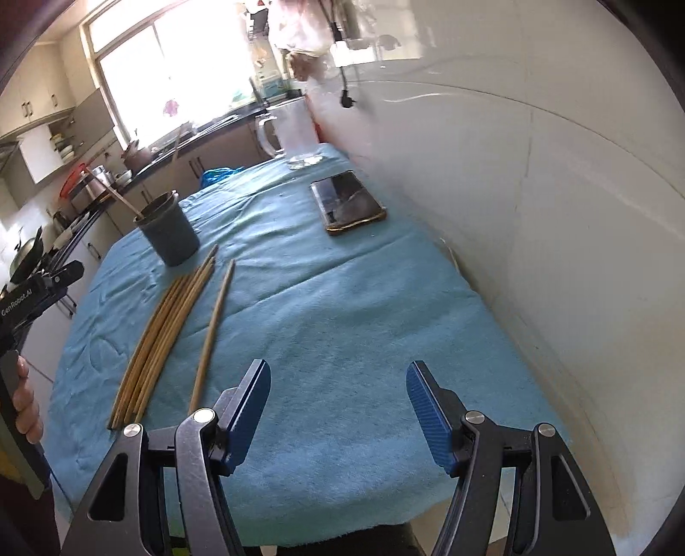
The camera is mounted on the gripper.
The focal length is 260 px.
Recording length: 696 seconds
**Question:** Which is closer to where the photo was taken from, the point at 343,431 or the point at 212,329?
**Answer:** The point at 343,431.

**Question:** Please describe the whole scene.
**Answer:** A table covered with a blue cloth stands against a pale wall in a kitchen, with the two black jaws of a gripper in the foreground. On the cloth are several thin wooden sticks, a dark cup with a stick in it, a phone and a clear mug. Behind the table are a counter with cookware, cabinets and a bright window.

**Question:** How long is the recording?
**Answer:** 696 seconds

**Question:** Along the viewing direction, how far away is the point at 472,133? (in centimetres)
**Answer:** 27.6 cm.

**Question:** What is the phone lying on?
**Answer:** A blue cloth

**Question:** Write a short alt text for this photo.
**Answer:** A gripper reaches over a cloth-covered table with wooden sticks, a dark cup, a phone and a clear mug in a kitchen.

